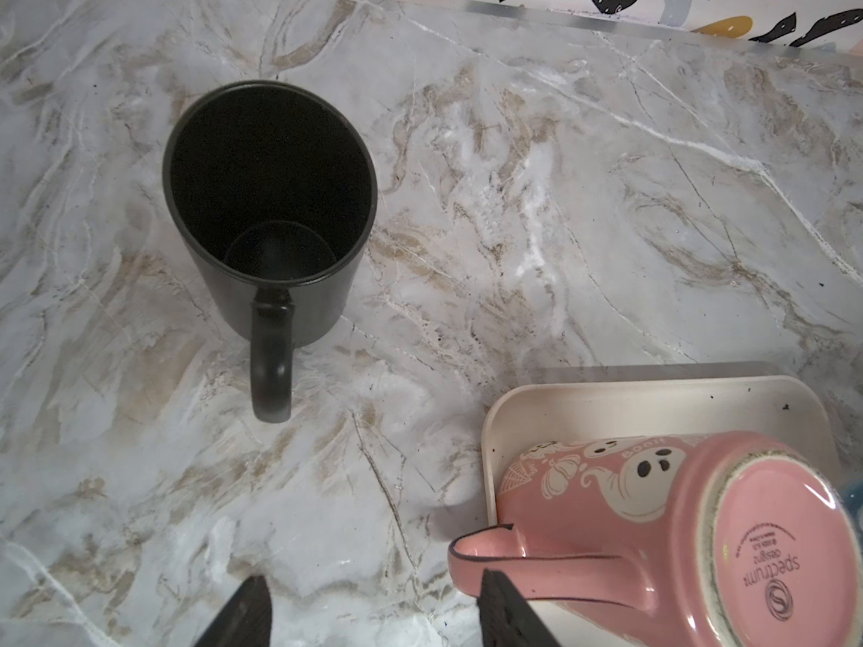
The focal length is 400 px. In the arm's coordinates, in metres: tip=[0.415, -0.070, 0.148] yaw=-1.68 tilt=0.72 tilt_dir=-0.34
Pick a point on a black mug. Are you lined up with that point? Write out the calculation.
Black mug: pixel (267, 208)
Going straight down, the gripper lands at: (325, 527)
Error right in the picture ≈ -0.039 m
Error up in the picture ≈ 0.167 m
Picture right, in the arm's axes = (cos(yaw), sin(yaw)) = (cos(-1.68), sin(-1.68)) = (-0.109, -0.994)
Picture up, in the arm's axes = (-sin(yaw), cos(yaw)) = (0.994, -0.109)
Move = error right · picture right + error up · picture up = -0.039 · (-0.109, -0.994) + 0.167 · (0.994, -0.109) = (0.170, 0.021) m
New position = tip + move = (0.415, -0.070) + (0.170, 0.021) = (0.585, -0.049) m
Length of the move = √(0.170² + 0.021²) = 0.171 m
Lined up (within 0.02 m)? 0.171 ≥ 0.02, so no
